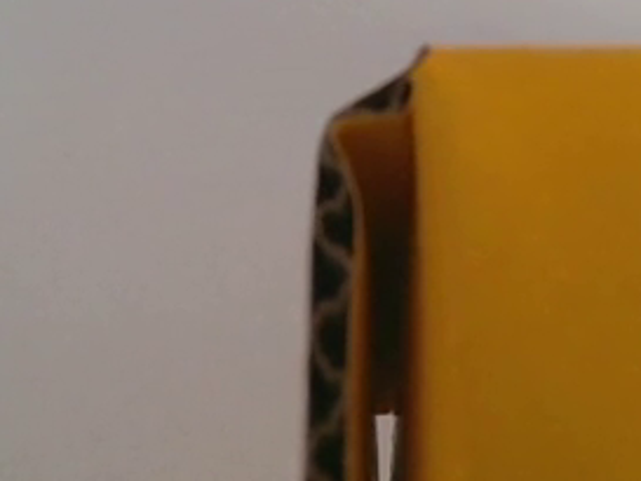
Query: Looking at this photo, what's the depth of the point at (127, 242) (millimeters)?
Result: 224
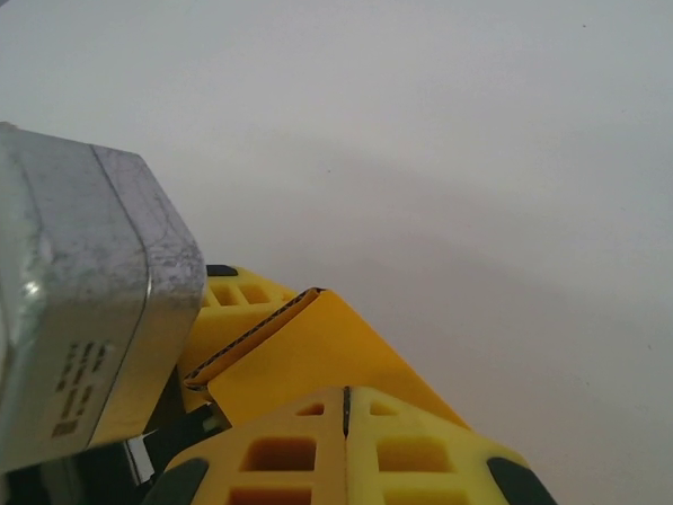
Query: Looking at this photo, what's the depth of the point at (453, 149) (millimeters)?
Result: 256
